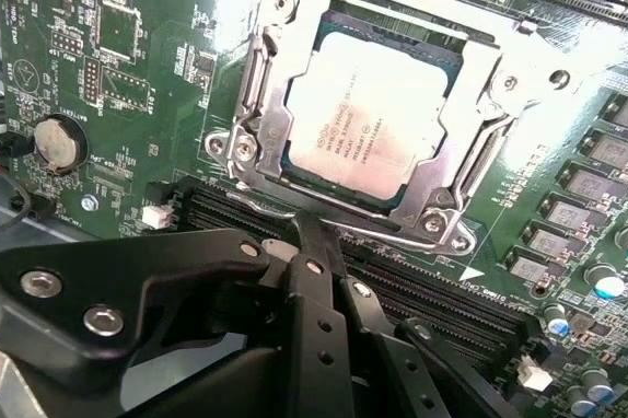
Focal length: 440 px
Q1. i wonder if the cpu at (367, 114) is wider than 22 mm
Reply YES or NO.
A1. YES.

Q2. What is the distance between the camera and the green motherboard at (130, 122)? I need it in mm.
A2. Roughly 169 mm.

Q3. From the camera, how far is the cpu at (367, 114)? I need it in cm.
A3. Roughly 13.4 cm.

